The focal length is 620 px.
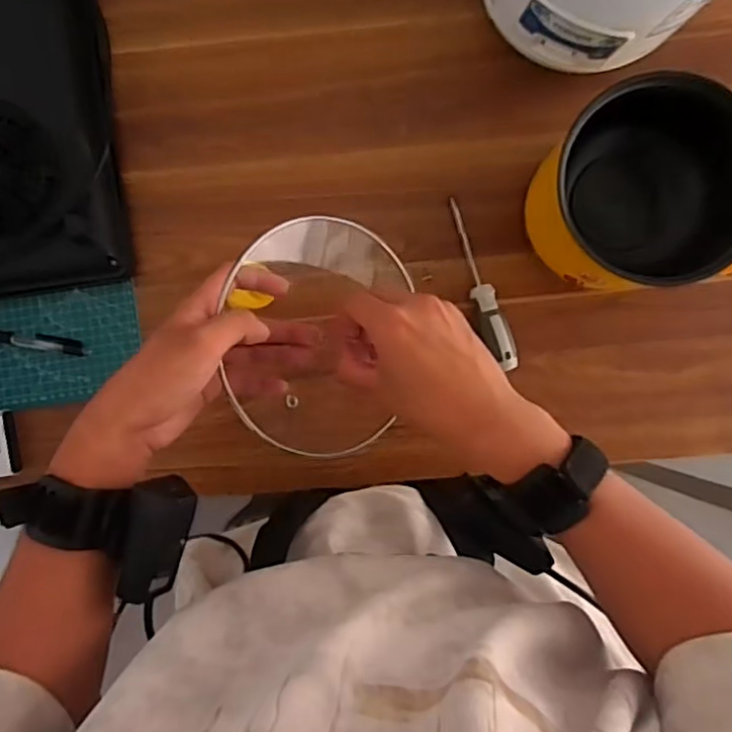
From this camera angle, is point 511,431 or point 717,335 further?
point 717,335

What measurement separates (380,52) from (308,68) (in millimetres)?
78

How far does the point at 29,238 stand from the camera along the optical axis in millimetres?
582

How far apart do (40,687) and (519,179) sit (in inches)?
23.41

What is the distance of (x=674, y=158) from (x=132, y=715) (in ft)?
2.01

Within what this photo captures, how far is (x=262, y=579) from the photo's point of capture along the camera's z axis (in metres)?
0.38

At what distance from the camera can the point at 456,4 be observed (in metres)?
0.66

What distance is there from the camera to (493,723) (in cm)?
26.1

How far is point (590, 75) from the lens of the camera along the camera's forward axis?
2.086 feet

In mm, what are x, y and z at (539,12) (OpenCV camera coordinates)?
(147, -312, 563)

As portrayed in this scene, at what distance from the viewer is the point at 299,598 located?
0.36 meters

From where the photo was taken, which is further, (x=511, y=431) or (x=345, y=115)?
(x=345, y=115)

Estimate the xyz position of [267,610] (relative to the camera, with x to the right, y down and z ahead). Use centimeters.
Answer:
(-6.0, 14.1, 35.8)

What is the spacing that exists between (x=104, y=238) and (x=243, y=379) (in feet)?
0.90

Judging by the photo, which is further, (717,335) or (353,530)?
(717,335)

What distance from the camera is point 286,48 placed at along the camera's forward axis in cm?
65.5

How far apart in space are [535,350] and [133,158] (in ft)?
1.53

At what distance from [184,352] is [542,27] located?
0.45 meters

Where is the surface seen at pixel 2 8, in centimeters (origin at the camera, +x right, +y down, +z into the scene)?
(-35.0, -34.1, 55.6)

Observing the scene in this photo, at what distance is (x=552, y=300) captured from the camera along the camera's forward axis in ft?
2.24

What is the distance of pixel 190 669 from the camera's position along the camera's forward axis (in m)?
0.31

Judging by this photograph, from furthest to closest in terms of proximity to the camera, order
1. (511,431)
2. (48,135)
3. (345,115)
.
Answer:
(345,115) > (48,135) > (511,431)

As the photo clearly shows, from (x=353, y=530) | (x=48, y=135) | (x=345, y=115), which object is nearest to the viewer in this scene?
(x=353, y=530)
